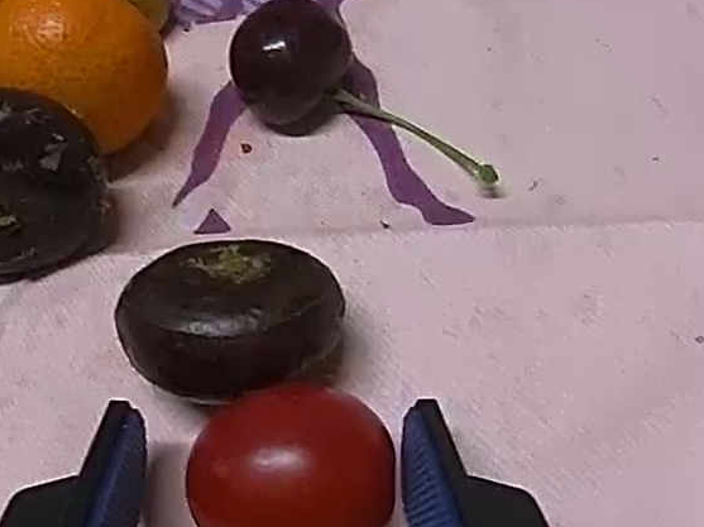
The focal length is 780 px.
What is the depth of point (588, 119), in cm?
16.7
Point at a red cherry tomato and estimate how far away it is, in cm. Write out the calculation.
Position in the image: (291, 482)
Opposite edges: (185, 483), (397, 483)
Size in pixels = 397 - 185 = 212 px
Actual size ≈ 3.0 cm
Distance from the camera = focal length · actual size / size in pixels = 780 · 3.0 / 212 = 11.0 cm
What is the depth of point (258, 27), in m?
0.174
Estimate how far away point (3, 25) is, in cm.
16.4
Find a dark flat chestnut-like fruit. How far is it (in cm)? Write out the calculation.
Position in the image: (230, 315)
Opposite edges: (122, 347), (339, 283)
Size in pixels = √((339 - 122)² + (347 - 283)²) = 226 px
Actual size ≈ 3.7 cm
Distance from the camera = focal length · actual size / size in pixels = 780 · 3.7 / 226 = 12.8 cm
